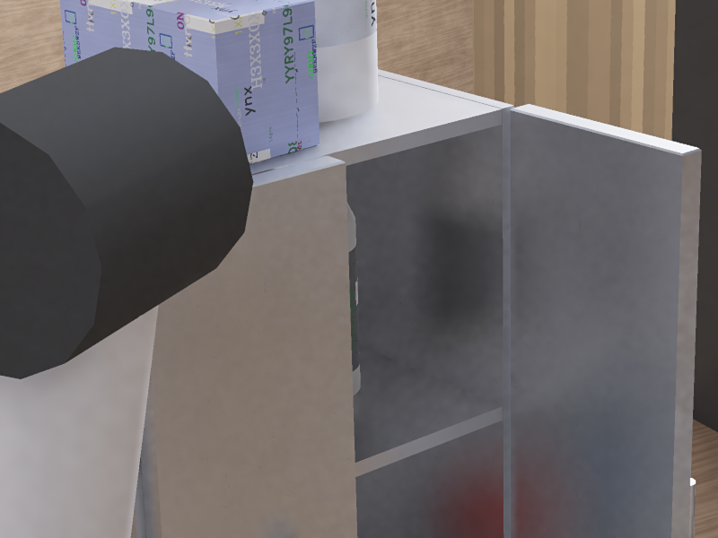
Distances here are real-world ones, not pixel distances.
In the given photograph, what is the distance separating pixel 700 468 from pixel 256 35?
100.1 cm

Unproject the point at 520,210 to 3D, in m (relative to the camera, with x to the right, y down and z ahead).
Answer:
(0.087, -0.032, 1.060)

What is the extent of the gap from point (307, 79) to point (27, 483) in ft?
1.080

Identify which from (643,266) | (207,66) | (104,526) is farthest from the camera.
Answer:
(643,266)

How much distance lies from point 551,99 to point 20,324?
13.552 ft

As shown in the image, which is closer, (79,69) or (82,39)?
(79,69)

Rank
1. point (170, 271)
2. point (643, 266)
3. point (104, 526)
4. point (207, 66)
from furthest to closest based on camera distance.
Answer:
point (643, 266), point (207, 66), point (104, 526), point (170, 271)

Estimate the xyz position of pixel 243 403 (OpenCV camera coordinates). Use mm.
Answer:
(-56, 66, 961)

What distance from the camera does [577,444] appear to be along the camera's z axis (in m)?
1.070

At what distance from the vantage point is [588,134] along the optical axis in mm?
1006

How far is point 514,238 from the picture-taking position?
1.069 metres

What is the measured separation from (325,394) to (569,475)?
16.7 centimetres

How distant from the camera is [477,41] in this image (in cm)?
483.4

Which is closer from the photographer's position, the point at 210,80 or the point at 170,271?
the point at 170,271

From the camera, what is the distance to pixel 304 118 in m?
0.979

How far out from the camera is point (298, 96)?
0.972 metres

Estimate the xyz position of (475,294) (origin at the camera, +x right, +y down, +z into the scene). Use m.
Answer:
(0.065, 0.014, 1.100)

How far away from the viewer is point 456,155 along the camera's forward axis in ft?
3.557

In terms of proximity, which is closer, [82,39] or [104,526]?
[104,526]

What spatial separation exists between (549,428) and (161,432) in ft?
0.822

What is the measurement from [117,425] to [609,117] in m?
3.996

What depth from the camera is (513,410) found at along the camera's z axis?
1105 mm

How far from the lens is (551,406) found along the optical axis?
1079 millimetres
